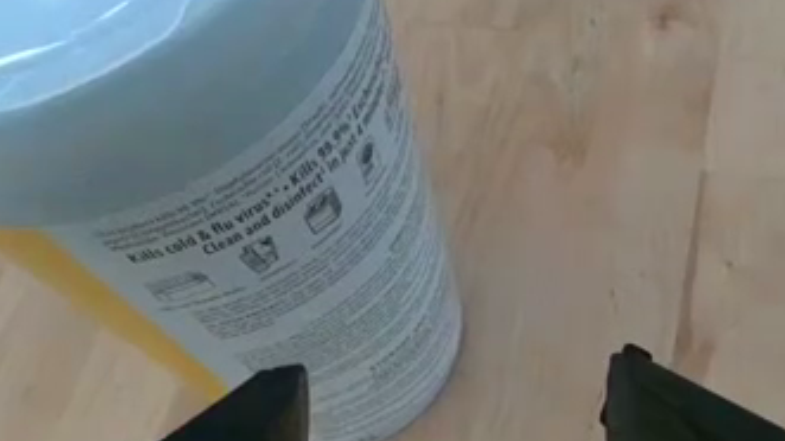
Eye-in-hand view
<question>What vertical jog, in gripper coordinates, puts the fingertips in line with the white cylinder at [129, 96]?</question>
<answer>up 1.5 in</answer>
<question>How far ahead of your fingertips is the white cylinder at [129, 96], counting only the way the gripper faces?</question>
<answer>0.8 in</answer>
